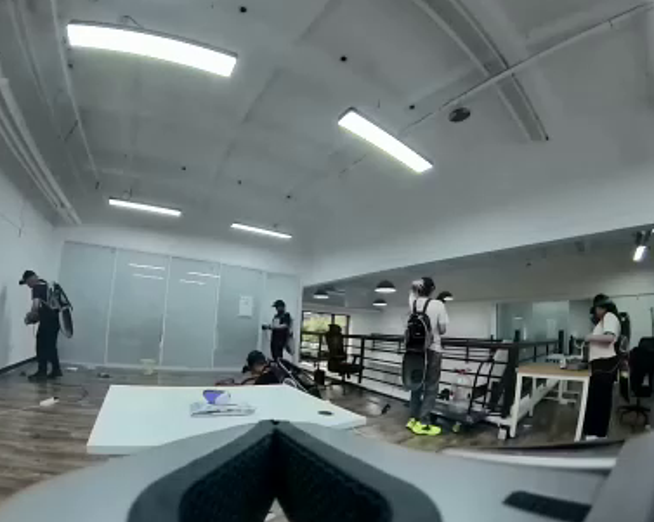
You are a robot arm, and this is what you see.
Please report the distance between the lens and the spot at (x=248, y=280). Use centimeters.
Estimated at 558.0 cm.
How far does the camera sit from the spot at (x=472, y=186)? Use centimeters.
That's 340.1 cm.
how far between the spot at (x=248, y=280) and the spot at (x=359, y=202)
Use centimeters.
Straight line: 285.7 cm.
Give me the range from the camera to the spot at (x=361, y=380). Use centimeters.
Around 440.3 cm.
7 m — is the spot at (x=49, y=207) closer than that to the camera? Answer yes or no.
Yes.
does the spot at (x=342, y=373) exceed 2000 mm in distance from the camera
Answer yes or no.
Yes.
